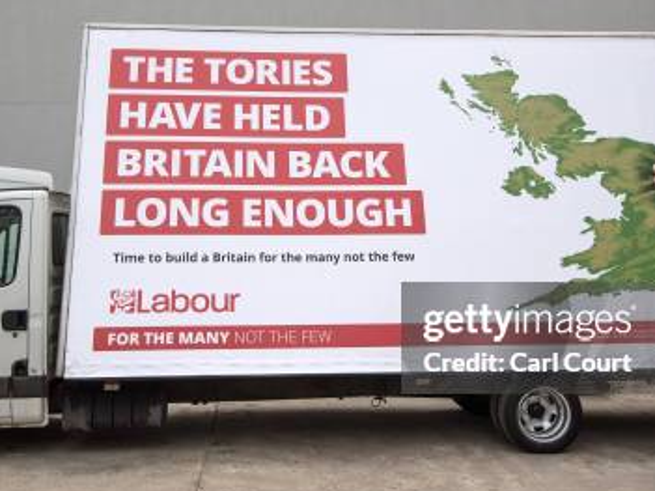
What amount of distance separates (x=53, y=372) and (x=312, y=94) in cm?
319

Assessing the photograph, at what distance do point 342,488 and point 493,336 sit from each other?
1733 mm

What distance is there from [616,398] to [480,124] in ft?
15.4

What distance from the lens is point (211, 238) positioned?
6.40 meters

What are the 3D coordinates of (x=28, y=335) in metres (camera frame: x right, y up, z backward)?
(-2.44, -0.73, -6.41)

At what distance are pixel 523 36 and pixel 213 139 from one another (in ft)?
9.53

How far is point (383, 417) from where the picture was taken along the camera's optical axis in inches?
337

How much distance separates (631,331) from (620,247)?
70 centimetres

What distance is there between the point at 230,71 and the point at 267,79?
33 centimetres

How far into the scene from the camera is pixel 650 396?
32.5 feet

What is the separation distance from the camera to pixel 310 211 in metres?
6.52

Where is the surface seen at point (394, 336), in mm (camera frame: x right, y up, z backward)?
(542, -738, -6481)

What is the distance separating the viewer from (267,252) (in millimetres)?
6437

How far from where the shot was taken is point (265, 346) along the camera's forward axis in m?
6.37

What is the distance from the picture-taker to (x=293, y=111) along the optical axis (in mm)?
6692

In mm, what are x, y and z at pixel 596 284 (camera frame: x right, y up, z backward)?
(2230, -320, -6678)

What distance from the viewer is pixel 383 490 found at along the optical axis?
6068 millimetres

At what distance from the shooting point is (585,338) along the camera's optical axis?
6.65m
